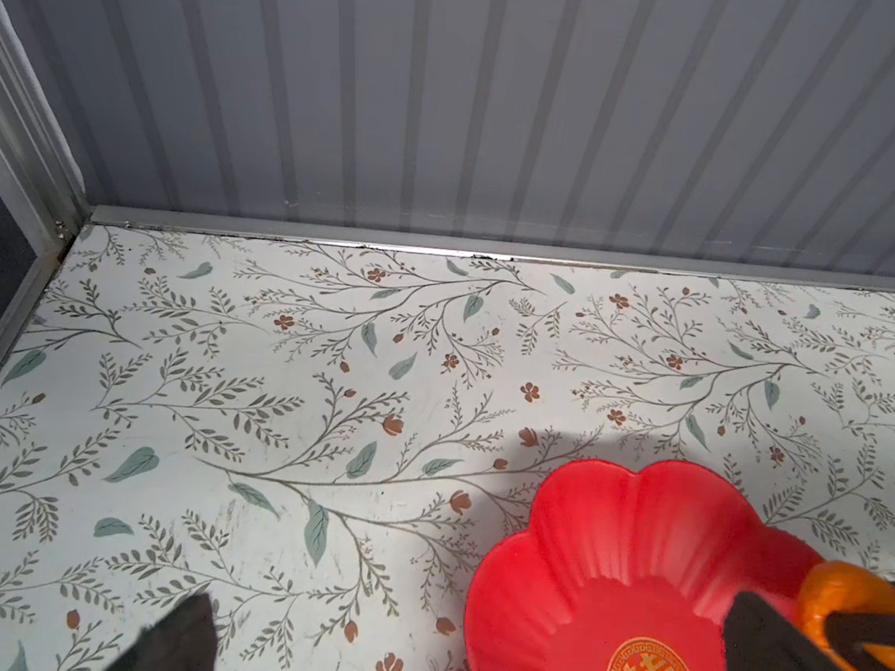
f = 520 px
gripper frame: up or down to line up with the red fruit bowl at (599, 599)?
down

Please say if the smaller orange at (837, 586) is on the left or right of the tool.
right

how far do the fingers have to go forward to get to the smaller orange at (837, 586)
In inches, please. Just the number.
4.4

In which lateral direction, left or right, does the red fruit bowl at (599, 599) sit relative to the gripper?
right

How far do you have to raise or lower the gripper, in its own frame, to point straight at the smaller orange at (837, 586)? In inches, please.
down: 5.3

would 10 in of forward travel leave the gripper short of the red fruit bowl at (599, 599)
No.

